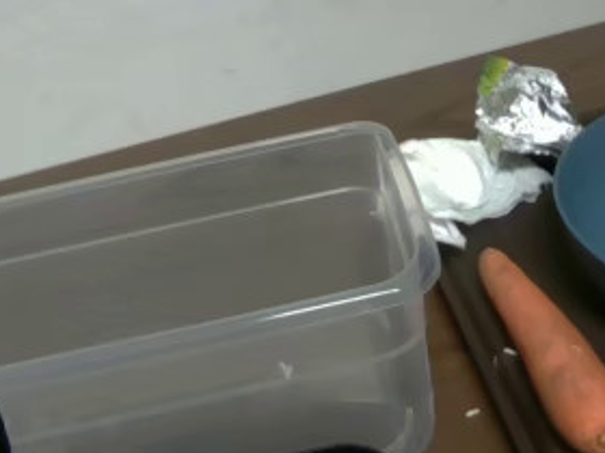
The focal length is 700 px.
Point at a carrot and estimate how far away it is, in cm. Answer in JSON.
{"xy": [582, 395], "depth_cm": 25.9}
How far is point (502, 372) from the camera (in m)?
0.304
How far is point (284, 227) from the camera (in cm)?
34.5
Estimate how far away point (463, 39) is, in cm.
63.3
